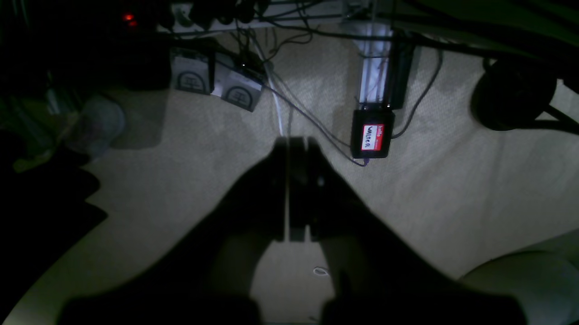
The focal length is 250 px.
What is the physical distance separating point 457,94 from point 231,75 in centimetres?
52.4

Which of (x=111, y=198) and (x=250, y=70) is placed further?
(x=111, y=198)

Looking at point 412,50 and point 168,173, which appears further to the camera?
point 168,173

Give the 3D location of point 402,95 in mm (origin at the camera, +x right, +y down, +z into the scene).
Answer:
(235, -152, 532)

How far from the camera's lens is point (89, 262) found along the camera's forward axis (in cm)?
101.2

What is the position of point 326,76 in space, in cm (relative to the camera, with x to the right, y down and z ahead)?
(7.4, -20.5, 57.0)

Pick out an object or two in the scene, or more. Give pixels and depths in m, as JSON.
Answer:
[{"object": "red label", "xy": [373, 135], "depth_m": 0.573}]

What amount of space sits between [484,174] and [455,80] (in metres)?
0.29

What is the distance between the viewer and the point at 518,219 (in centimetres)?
73.1

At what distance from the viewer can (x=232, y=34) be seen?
0.54 meters

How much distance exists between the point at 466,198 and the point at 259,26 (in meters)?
0.71

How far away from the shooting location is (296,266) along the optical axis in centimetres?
82.7

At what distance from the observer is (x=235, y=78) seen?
57.0 centimetres

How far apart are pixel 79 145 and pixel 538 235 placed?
133.1cm

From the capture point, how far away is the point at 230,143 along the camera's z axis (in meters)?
0.68

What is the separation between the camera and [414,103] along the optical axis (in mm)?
582

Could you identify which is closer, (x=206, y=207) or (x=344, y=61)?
(x=344, y=61)

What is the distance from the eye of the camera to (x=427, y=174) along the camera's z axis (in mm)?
678
